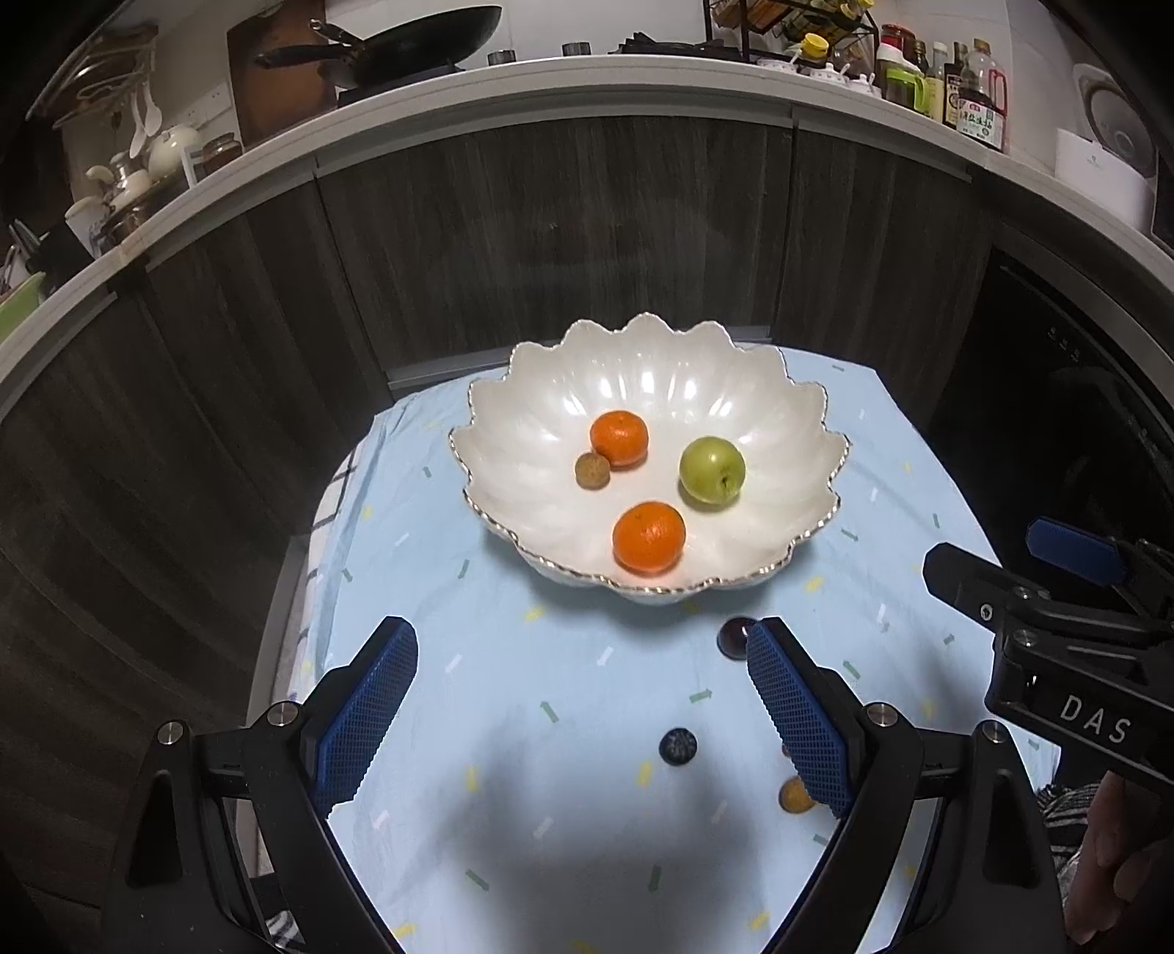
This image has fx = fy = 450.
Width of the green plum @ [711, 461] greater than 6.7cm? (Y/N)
N
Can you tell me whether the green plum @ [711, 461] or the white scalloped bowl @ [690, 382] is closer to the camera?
The green plum
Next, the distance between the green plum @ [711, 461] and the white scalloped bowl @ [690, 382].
4.9in
